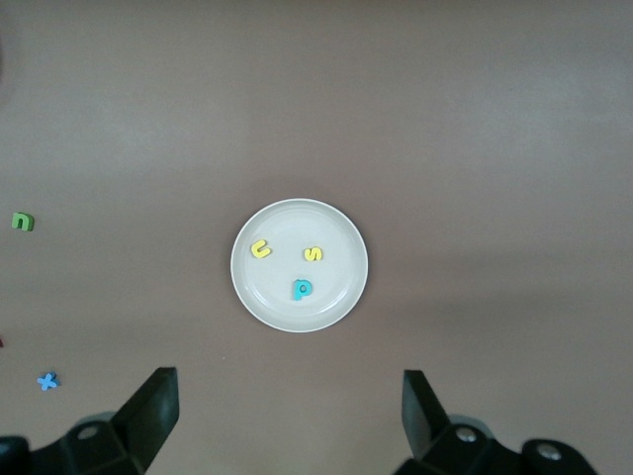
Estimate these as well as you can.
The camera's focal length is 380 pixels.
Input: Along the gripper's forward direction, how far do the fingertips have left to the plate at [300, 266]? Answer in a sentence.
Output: Along the tool axis, the plate at [300, 266] sits beyond the tool tip by 40.6 cm.
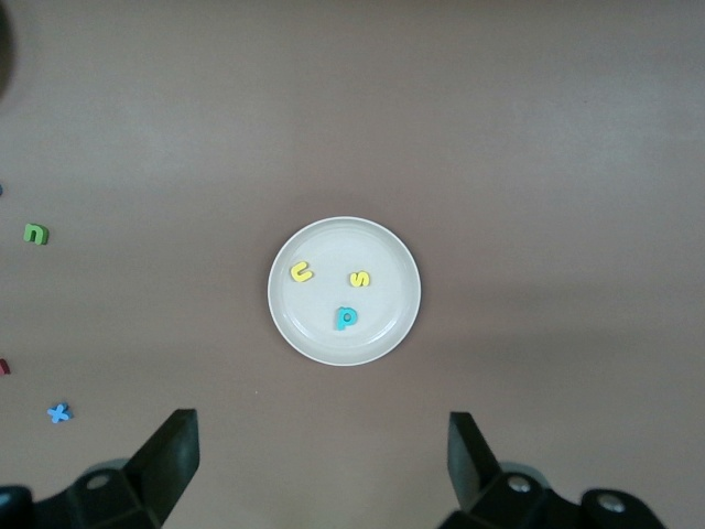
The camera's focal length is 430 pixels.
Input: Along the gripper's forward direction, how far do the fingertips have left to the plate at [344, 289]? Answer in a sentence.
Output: Along the tool axis, the plate at [344, 289] sits beyond the tool tip by 40.6 cm.
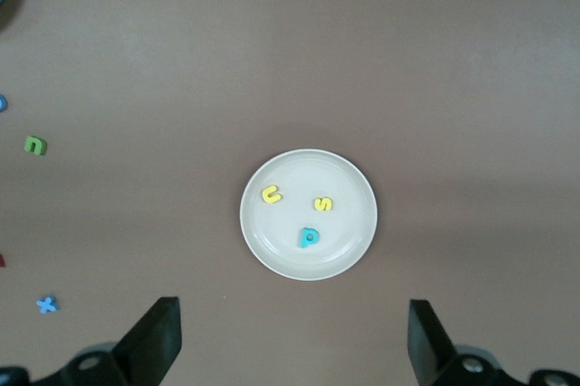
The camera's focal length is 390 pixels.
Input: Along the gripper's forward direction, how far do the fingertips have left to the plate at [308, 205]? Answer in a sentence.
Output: Along the tool axis, the plate at [308, 205] sits beyond the tool tip by 41.1 cm.
